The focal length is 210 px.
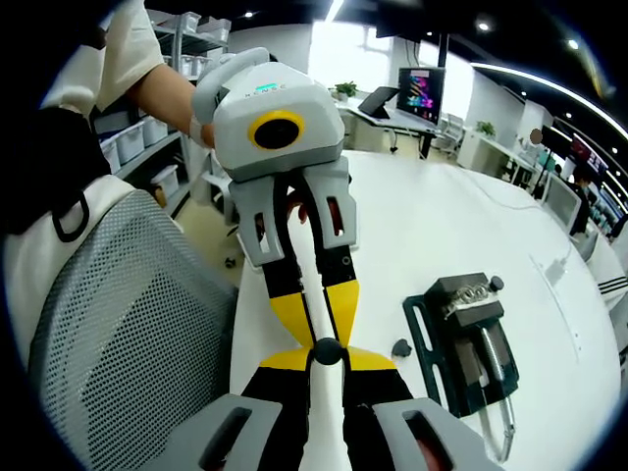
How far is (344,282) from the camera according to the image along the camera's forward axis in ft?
0.421

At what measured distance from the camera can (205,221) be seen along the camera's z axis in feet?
4.967

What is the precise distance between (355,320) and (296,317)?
0.097 metres

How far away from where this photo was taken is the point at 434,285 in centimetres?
20.2

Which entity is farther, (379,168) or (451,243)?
(379,168)

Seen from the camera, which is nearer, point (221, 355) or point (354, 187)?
point (221, 355)

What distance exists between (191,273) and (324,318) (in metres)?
0.141

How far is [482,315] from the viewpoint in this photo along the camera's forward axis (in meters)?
0.158

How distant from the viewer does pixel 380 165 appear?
1.672 ft

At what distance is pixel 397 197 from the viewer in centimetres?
38.7

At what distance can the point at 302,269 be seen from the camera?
0.802 feet

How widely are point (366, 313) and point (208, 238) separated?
1474 mm

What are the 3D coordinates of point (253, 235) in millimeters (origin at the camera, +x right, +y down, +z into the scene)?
(-45, -9, 128)

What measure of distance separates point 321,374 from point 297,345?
0.114ft

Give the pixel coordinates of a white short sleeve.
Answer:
(128,44)

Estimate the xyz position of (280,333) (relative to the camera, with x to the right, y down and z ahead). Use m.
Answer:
(-0.042, 0.082, 0.187)

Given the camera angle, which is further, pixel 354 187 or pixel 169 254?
pixel 354 187

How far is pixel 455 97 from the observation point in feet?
9.360
